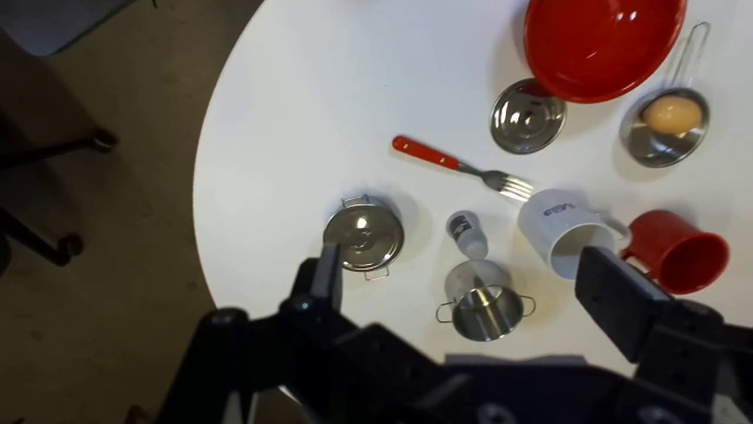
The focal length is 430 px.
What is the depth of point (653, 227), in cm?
56.8
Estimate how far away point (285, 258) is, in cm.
60.3
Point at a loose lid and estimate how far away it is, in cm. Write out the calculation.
Pixel: (527, 117)
Opposite edges: (497, 98), (553, 140)
Size in the image = √((553 − 497)² + (140 − 98)²) = 70 px
Physical size ≈ 9.0 cm
Depth = focal length × physical size / size in the image = 430 × 9.0 / 70 = 55.3 cm
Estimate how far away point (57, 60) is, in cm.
118.2
